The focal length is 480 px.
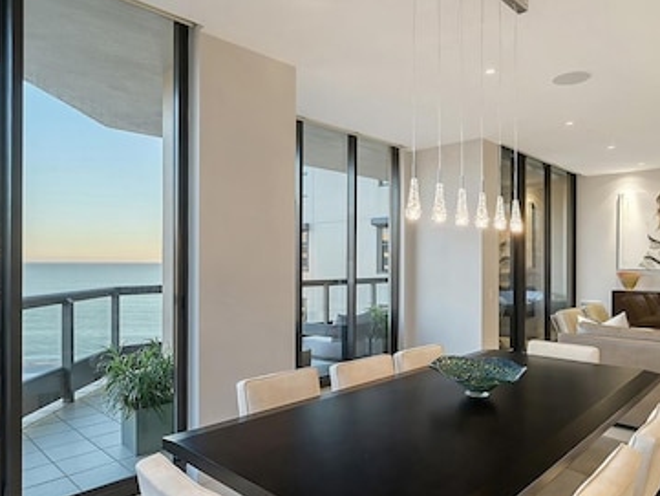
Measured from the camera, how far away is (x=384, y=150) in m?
6.20

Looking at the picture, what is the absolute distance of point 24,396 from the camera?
2.59 m

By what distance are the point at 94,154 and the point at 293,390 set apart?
181 cm

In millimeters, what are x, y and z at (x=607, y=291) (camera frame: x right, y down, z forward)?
(4573, 728, 7704)

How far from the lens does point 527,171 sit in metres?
7.07

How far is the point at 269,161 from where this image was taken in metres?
3.50

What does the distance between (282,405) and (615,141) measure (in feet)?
18.2

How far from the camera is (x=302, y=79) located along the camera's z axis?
13.1ft

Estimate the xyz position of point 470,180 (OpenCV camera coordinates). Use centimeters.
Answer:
(173, -81, 586)

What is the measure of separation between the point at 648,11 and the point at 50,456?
428 centimetres

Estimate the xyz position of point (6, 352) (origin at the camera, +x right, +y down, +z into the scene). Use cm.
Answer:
(-162, 53, 251)

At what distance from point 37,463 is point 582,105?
504 cm

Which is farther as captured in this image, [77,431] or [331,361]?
[331,361]

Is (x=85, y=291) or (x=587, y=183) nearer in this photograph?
(x=85, y=291)

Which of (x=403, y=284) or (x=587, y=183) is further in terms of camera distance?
(x=587, y=183)

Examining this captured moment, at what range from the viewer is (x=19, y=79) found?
8.51 ft

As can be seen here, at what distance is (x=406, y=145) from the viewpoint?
6.15m

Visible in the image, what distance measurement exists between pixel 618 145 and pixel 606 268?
2573 mm

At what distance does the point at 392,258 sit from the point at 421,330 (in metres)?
0.98

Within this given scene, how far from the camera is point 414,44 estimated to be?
3.34 m

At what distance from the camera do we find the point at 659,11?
282 cm

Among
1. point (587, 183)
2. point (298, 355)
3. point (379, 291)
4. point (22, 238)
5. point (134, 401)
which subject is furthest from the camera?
point (587, 183)

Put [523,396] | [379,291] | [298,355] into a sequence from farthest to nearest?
[379,291], [298,355], [523,396]
